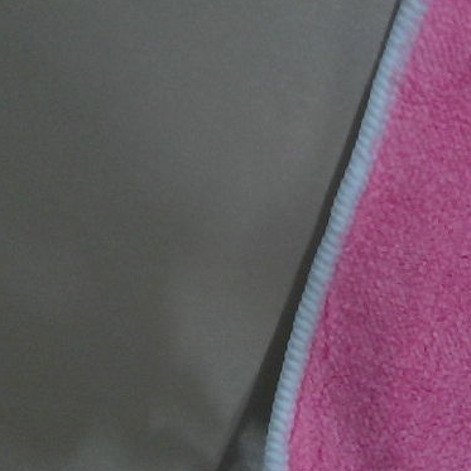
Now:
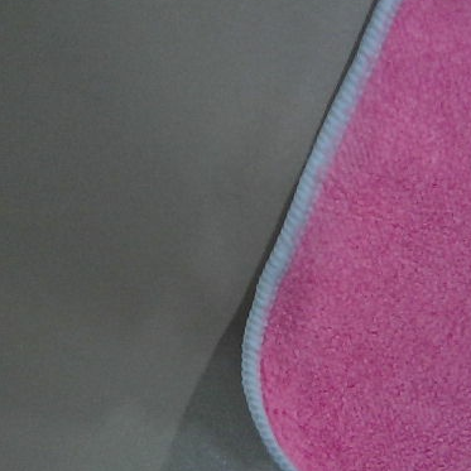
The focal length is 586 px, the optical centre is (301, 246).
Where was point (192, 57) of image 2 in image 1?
out of view
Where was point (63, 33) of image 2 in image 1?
out of view
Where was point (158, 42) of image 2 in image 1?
out of view
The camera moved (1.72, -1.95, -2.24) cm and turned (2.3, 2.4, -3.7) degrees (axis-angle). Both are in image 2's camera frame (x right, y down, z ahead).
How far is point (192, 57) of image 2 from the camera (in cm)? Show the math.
Same point in image 1: out of view, so can't triangulate
Estimated depth ≈ 18.5 cm
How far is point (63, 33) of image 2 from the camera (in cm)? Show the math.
Same point in image 1: out of view, so can't triangulate
Estimated depth ≈ 17.3 cm
